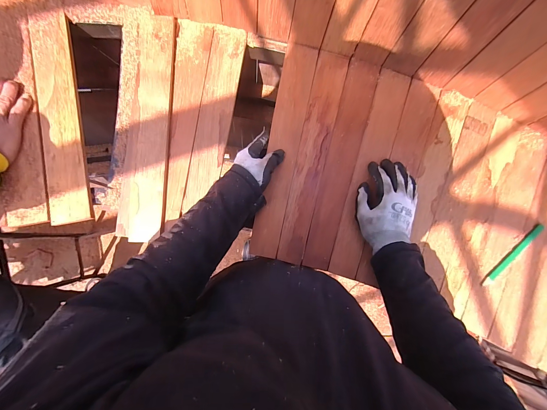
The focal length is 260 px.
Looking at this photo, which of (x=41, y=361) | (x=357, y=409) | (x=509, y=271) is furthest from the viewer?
(x=509, y=271)

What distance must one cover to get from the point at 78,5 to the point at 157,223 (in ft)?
1.482

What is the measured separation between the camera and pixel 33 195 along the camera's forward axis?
1.488ft

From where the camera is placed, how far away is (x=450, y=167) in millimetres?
508

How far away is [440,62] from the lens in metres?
0.487

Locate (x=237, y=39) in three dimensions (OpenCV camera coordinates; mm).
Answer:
(-72, -327, 511)

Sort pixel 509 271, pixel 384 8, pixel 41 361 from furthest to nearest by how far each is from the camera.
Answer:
1. pixel 509 271
2. pixel 384 8
3. pixel 41 361

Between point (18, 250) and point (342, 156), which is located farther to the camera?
point (18, 250)

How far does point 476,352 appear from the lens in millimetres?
327

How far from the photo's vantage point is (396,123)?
513 millimetres

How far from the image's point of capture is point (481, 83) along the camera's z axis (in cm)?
49.8

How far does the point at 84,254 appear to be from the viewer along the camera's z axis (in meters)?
1.190

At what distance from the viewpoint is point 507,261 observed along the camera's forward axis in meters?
0.486

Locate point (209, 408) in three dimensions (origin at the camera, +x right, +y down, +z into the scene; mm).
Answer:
(-38, 119, 151)

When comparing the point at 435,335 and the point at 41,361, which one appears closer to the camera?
the point at 41,361

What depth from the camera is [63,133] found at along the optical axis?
46.7 cm

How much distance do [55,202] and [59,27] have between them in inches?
13.03

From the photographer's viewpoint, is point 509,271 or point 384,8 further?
point 509,271

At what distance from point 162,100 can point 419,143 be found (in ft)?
1.637

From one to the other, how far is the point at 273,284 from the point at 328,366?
15.9cm

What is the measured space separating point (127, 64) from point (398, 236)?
59.7 centimetres

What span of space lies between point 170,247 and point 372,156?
39.2 centimetres

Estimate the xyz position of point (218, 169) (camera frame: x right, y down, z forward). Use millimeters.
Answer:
(-102, -65, 478)
